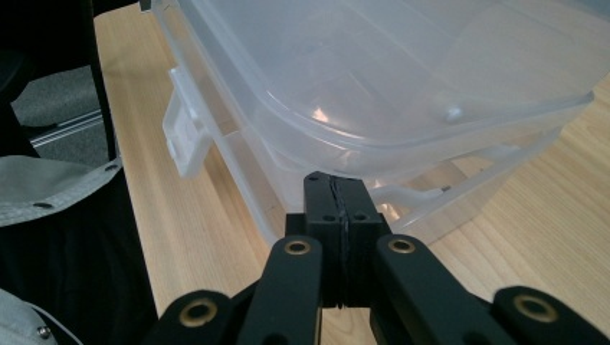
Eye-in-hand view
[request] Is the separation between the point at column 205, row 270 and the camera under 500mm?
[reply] Yes.
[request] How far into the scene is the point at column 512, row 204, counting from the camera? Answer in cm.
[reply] 25.6cm.
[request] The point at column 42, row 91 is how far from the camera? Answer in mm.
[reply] 1462mm.
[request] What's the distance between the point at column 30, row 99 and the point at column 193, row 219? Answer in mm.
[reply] 1687mm.
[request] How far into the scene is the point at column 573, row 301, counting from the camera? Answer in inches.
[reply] 8.3in.
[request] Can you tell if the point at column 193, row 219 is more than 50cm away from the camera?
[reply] No.
